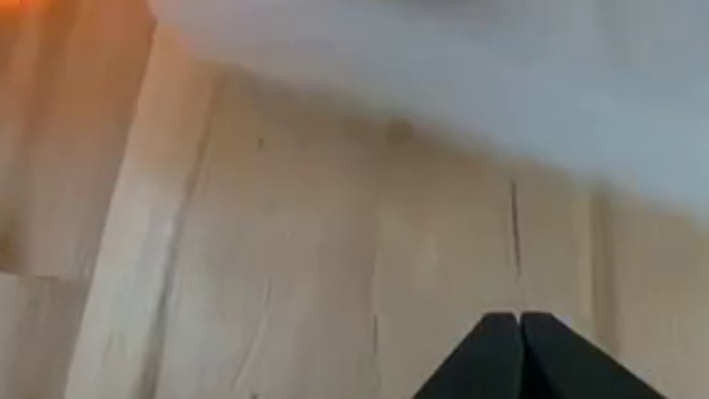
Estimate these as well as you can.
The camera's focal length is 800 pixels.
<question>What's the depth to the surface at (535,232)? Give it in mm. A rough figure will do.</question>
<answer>Looks like 145 millimeters.</answer>
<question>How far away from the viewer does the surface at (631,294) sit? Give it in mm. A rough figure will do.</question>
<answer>It's about 146 millimeters away.</answer>
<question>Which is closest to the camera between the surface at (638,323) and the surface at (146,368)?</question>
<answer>Should be the surface at (146,368).</answer>
